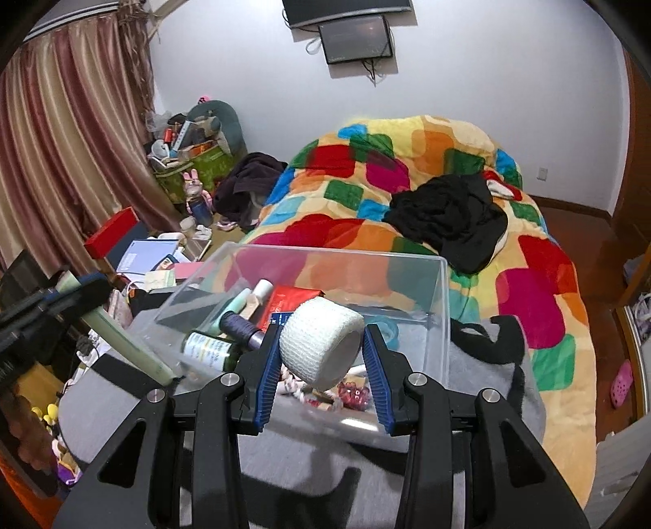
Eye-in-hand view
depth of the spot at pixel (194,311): 25.7 centimeters
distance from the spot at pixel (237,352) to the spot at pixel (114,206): 180.6 centimeters
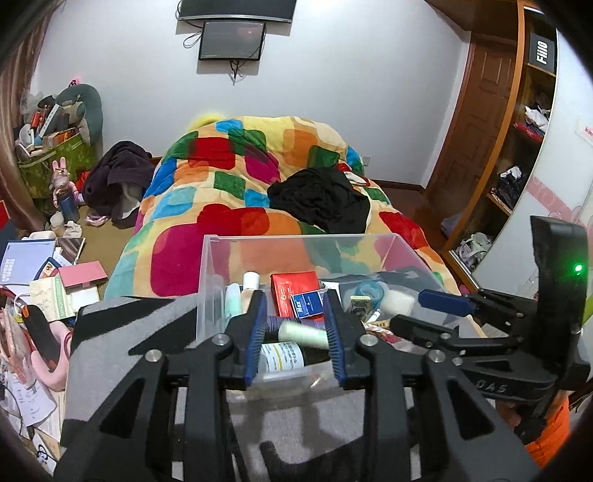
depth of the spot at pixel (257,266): 27.1 centimeters
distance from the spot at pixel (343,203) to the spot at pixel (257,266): 49.9 centimeters
